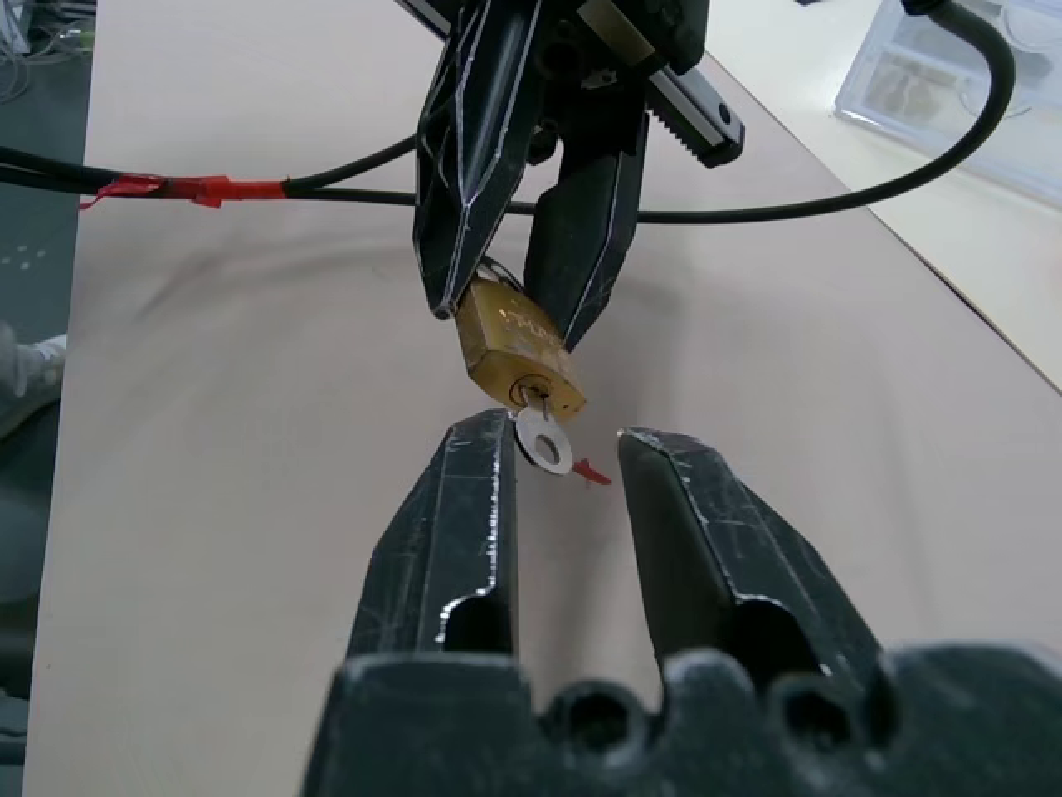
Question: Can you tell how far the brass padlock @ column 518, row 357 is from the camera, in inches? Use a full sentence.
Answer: From where the picture was taken, the brass padlock @ column 518, row 357 is about 4.6 in away.

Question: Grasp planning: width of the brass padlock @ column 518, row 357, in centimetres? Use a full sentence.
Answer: Measured across, the brass padlock @ column 518, row 357 comes to 3.0 cm.

